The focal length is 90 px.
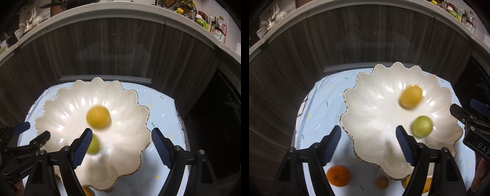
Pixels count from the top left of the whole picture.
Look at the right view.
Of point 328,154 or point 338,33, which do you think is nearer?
point 328,154

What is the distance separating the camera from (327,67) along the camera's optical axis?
455 millimetres

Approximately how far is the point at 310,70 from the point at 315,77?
0.069m

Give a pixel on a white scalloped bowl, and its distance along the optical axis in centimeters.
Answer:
(377,108), 23.1 centimeters

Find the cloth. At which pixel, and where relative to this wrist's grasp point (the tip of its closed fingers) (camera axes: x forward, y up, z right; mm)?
(321, 108), offset (104, 18, -131)

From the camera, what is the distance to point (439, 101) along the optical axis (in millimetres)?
209

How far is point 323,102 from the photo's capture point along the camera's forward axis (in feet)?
0.808

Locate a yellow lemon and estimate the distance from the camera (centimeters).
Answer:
(411, 96), 19.8 centimeters

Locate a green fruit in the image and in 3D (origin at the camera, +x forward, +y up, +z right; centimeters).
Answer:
[422,126], at (16.0, -4.9, 10.9)

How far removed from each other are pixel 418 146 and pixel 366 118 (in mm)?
148

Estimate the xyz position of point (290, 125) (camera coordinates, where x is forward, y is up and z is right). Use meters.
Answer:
(0.532, -0.185, -0.632)

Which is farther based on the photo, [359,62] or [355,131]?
[359,62]

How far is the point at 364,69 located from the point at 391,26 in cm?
23.9

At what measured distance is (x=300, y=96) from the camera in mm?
630

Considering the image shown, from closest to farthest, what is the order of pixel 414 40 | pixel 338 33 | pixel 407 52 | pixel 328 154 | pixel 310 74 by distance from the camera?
pixel 328 154 < pixel 338 33 < pixel 414 40 < pixel 407 52 < pixel 310 74

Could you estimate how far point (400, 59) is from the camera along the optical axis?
0.436 meters

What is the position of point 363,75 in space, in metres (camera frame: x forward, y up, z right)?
(0.218, 0.066, -0.012)

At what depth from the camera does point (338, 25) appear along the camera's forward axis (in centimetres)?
27.9

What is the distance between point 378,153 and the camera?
0.155 metres

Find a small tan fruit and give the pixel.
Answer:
(381, 183)

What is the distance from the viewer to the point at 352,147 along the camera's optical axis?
0.179 metres

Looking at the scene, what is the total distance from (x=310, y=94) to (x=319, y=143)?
0.250 metres
